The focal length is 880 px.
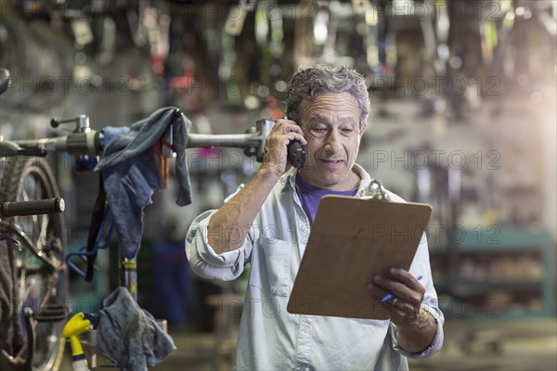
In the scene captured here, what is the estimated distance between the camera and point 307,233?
2506 mm

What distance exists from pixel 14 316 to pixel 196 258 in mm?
1165

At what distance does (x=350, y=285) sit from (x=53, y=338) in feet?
6.11

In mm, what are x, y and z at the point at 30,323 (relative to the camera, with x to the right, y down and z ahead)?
(-961, 534, 3389)

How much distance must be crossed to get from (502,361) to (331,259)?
18.8 feet

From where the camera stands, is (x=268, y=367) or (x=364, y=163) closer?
(x=268, y=367)

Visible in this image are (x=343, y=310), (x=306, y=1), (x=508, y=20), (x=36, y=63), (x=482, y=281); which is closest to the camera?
(x=343, y=310)

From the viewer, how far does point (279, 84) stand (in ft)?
21.0

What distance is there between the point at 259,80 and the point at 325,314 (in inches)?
214

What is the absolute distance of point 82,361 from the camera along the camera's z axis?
2809mm

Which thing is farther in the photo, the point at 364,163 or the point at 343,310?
the point at 364,163

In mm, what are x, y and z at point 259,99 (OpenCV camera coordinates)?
(-137, -620, 6320)

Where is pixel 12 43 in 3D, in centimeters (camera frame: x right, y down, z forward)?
(-208, -112, 686)

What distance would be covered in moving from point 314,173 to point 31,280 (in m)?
1.64

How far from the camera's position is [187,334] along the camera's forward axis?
366 inches

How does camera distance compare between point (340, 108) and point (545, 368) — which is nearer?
point (340, 108)

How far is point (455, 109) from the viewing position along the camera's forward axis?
738 cm

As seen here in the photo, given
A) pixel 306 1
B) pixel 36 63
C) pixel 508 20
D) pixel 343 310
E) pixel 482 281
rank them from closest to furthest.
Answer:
pixel 343 310, pixel 508 20, pixel 306 1, pixel 36 63, pixel 482 281

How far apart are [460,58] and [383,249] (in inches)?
179

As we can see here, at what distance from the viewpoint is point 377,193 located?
222cm

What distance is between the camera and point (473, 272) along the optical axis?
10273 millimetres

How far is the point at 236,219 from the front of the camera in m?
2.37

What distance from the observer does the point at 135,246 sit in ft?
9.71
